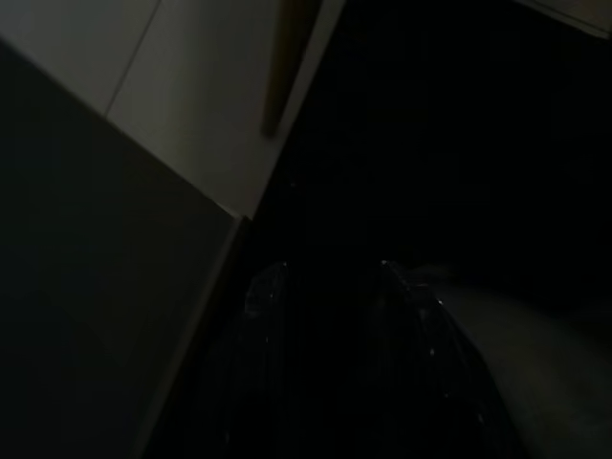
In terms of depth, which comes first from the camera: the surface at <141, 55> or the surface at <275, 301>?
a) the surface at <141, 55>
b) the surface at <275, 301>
b)
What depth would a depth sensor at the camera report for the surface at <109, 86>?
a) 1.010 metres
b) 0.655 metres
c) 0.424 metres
b)
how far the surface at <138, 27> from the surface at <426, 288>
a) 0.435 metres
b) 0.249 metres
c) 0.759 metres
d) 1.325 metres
c)
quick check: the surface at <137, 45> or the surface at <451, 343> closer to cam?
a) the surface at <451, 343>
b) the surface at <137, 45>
a)
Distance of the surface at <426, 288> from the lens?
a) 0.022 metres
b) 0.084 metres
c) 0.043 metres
b)
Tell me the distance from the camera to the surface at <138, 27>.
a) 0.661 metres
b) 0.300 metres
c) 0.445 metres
a)
